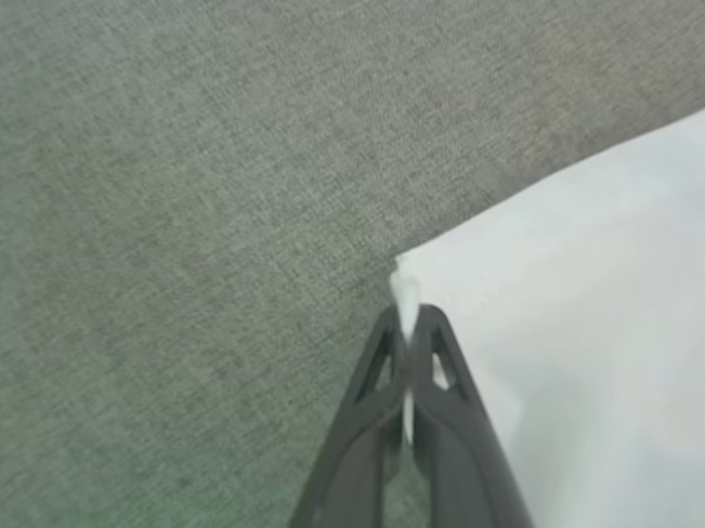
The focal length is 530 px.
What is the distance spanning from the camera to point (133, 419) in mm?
103

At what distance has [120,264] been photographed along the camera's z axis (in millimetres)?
111

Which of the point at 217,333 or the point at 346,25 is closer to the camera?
the point at 217,333

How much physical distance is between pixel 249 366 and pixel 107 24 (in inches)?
3.32

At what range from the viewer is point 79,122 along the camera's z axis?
119 mm

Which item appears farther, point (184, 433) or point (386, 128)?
point (386, 128)

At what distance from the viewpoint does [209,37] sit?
0.129 m

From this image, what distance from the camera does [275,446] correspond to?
0.105 metres

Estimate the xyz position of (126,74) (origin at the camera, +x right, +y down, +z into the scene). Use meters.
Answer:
(-0.050, -0.042, 0.124)

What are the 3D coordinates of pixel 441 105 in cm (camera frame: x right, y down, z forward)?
(2.2, -3.9, 13.2)

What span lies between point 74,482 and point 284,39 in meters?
0.106

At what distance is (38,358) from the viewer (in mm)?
104

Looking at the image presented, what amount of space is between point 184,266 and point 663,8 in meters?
0.154

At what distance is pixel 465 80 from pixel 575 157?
0.114 feet

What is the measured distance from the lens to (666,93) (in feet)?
0.469

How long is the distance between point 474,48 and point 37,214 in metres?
0.109

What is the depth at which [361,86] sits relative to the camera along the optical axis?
0.130m

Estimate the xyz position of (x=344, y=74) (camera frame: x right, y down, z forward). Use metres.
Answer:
(-0.001, -0.046, 0.131)

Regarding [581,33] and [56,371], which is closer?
[56,371]

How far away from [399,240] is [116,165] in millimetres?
62

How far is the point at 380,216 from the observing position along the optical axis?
0.121 metres
